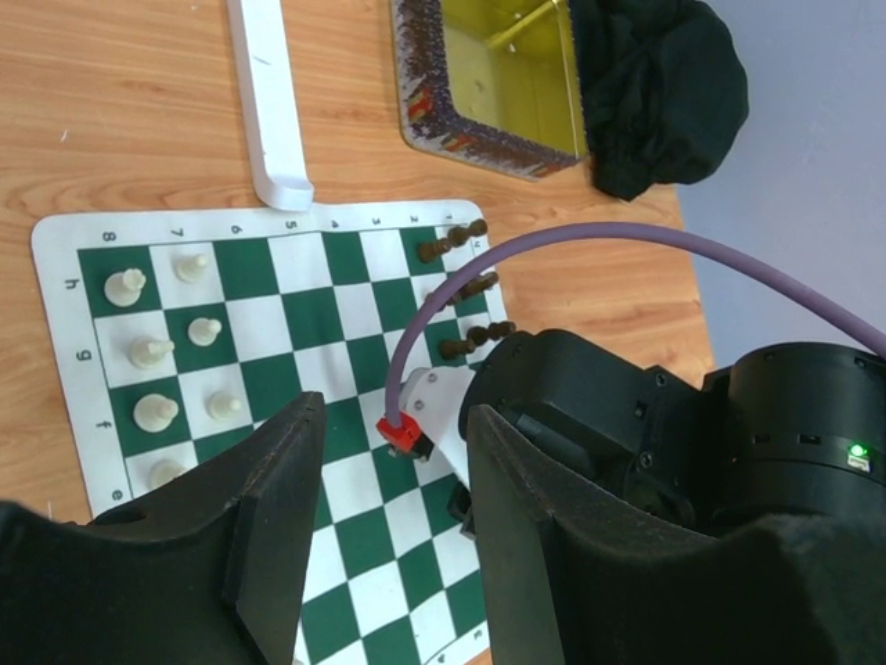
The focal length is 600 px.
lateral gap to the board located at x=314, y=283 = 57 mm to the left
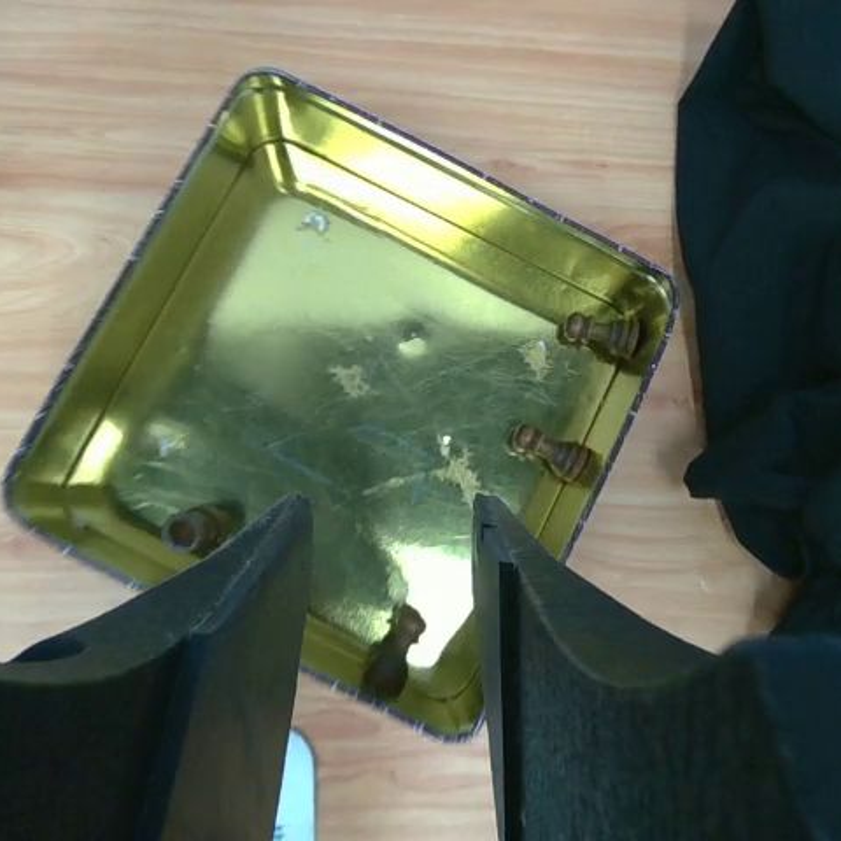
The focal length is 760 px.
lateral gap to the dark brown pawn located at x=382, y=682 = 7 mm to the left
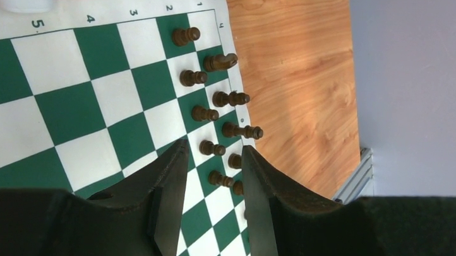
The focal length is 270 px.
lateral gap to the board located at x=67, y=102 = 105 mm to the left
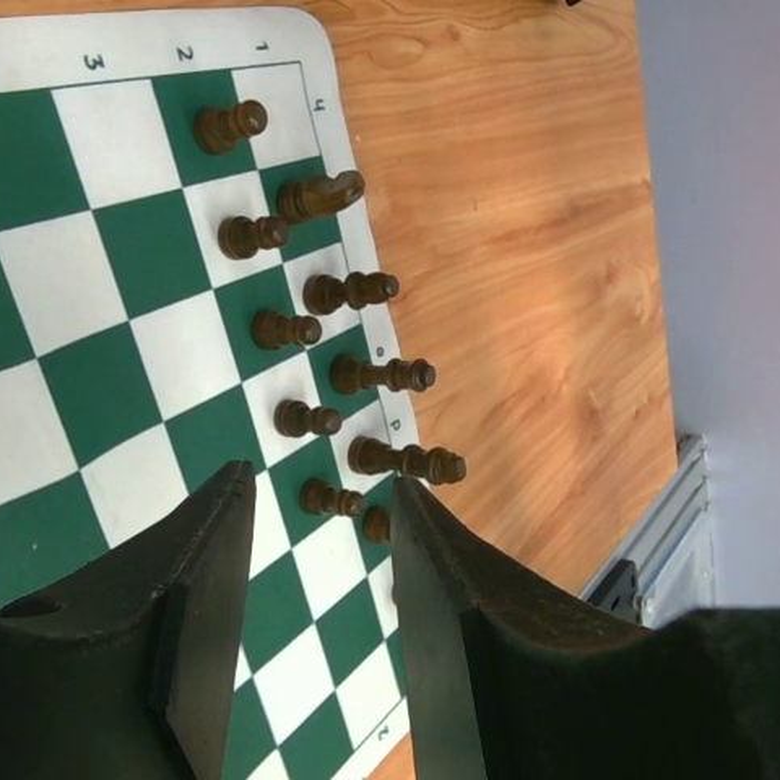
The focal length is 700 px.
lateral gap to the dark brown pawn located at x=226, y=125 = 36 mm to the left
